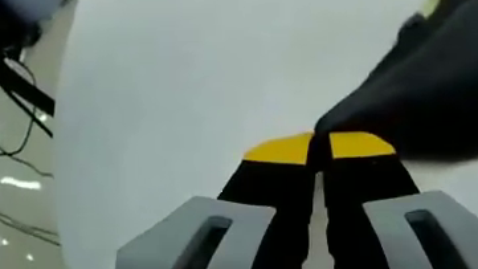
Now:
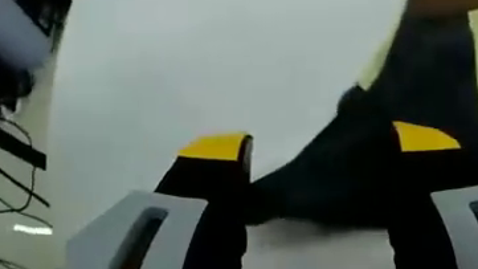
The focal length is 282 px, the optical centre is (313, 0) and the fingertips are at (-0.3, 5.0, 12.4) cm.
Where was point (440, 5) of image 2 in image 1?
out of view
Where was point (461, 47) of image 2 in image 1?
out of view
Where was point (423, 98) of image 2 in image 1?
[471, 28]
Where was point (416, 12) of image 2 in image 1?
out of view
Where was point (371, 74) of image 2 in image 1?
[429, 5]
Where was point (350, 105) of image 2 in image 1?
[414, 33]
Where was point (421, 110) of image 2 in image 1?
[467, 40]
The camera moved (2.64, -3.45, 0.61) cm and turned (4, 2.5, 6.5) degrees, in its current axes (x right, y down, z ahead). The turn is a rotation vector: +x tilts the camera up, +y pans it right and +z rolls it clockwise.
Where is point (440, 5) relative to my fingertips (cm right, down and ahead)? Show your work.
Match in image 1: out of view, so can't triangulate
Estimated depth ≈ 18.3 cm
Right of the camera ≈ 8.9 cm
Down from the camera ≈ 0.4 cm
From the fingertips = (right, down, depth) − fingertips = (8.9, 0.4, 18.3) − (-0.3, 5.0, 12.4) = (9.2, -4.6, 5.9) cm
Would the fingertips close on that exact spot? no
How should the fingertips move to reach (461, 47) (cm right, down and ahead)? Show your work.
Match in image 1: out of view, so can't triangulate
Estimated depth ≈ 15.3 cm
Right of the camera ≈ 9.0 cm
Down from the camera ≈ 2.8 cm
From the fingertips = (right, down, depth) − fingertips = (9.0, 2.8, 15.3) − (-0.3, 5.0, 12.4) = (9.3, -2.2, 2.9) cm
Would the fingertips close on that exact spot? no
